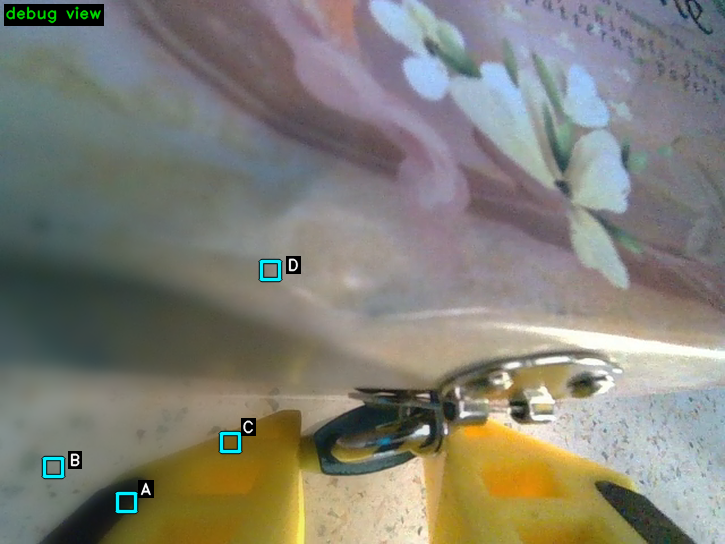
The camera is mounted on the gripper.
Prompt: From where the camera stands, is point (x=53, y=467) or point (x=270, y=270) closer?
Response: point (x=270, y=270)

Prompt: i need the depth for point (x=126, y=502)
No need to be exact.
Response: 0.06 m

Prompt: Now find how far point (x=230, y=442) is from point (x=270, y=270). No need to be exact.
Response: 0.04 m

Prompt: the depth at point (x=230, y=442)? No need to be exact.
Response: 0.07 m

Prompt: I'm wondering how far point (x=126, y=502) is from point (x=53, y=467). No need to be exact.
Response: 0.04 m

